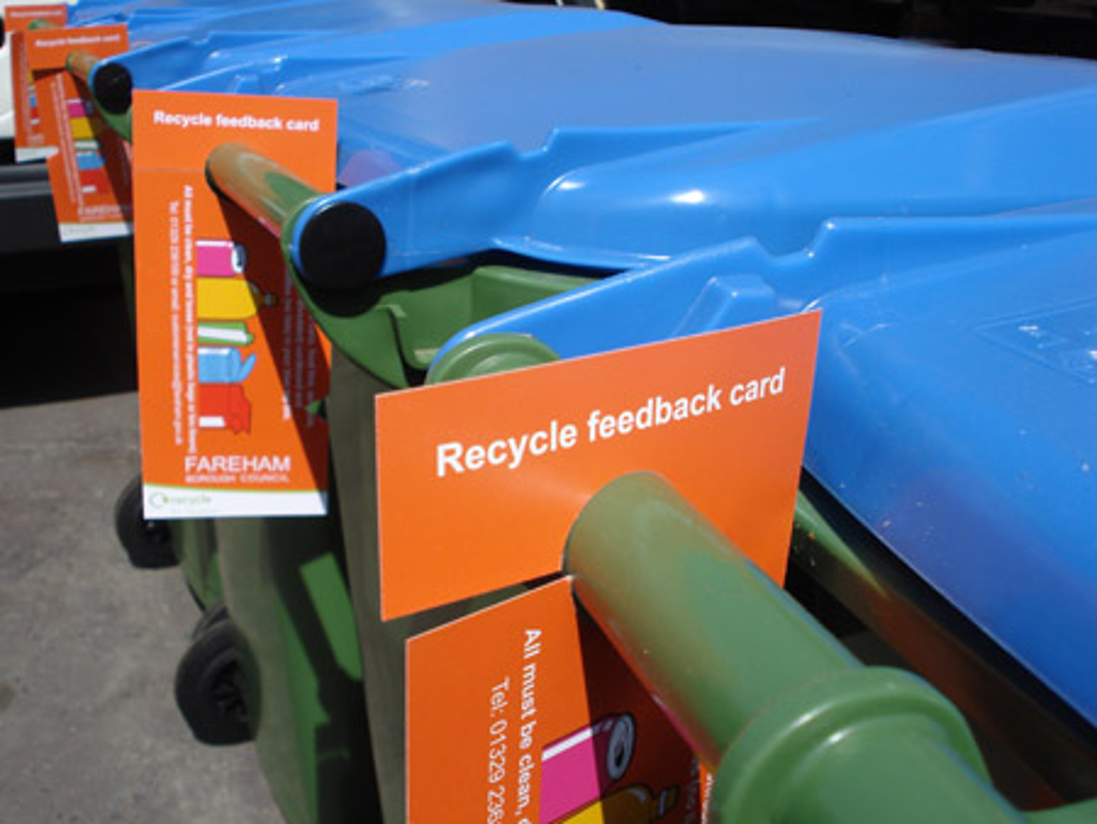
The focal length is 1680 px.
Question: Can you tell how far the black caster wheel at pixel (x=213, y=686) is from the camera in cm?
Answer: 242

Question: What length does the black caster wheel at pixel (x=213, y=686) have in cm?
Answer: 19

